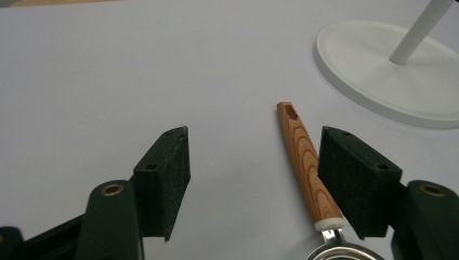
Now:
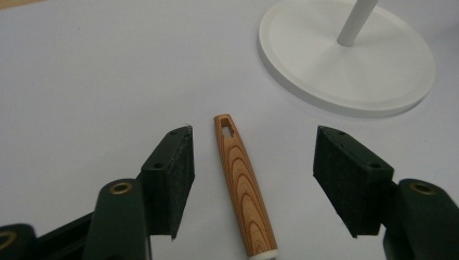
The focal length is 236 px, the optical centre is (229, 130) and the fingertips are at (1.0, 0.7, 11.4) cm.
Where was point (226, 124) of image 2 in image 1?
[290, 109]
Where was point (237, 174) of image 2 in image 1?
[303, 150]
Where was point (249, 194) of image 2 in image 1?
[315, 166]
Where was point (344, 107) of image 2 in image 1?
[400, 113]
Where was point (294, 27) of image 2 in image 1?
[349, 44]
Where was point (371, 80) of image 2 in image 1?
[425, 95]
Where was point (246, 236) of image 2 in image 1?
[313, 203]
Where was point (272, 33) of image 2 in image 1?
[328, 45]
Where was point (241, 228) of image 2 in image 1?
[308, 197]
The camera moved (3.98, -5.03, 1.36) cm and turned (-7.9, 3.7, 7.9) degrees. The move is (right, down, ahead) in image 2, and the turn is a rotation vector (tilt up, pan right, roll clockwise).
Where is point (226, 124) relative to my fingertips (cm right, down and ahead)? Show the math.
Same point in image 1: (290, 109)
Lens distortion: small
With the camera's turn undone = (290, 109) rotated by (7.9, -3.7, -7.9) degrees = (270, 69)
Shift in y = 69 - 124 = -55 px
Pixels from centre = 69 - 130 = -61 px
Depth = (focal length * move down - pixels from centre * move ahead) / shift = (236 * (-5.03) - (-61) * 1.36) / (-55) = (-1187.08 - (-82.96)) / (-55) = -1104.12 / (-55) = 20.1 cm
Right of the camera = (x - centre x) * depth / focal length = (226 - 229) * 20.1 / 236 = -0.3 cm
Down from the camera = (y - centre y) * depth / focal length = (124 - 130) * 20.1 / 236 = -0.5 cm
From the fingertips = (right, down, depth) - fingertips = (-0.3, -0.5, 20.1) - (1.0, 0.7, 11.4) = (-1.3, -1.2, 8.7) cm
Is that point where the fingertips would close? no
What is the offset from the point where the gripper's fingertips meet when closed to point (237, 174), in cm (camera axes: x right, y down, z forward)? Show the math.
Same point in image 1: (303, 150)
Lens distortion: small
With the camera's turn undone = (303, 150) rotated by (7.9, -3.7, -7.9) degrees = (286, 108)
Shift in y = 108 - 174 = -66 px
Pixels from centre = 108 - 130 = -22 px
Depth = (focal length * move down - pixels from centre * move ahead) / shift = (236 * (-5.03) - (-22) * 1.36) / (-66) = (-1187.08 - (-29.92)) / (-66) = -1157.16 / (-66) = 17.5 cm
Right of the camera = (x - centre x) * depth / focal length = (237 - 229) * 17.5 / 236 = 0.6 cm
Down from the camera = (y - centre y) * depth / focal length = (174 - 130) * 17.5 / 236 = 3.3 cm
From the fingertips = (right, down, depth) - fingertips = (0.6, 3.3, 17.5) - (1.0, 0.7, 11.4) = (-0.4, 2.6, 6.1) cm
Is that point where the fingertips would close? no
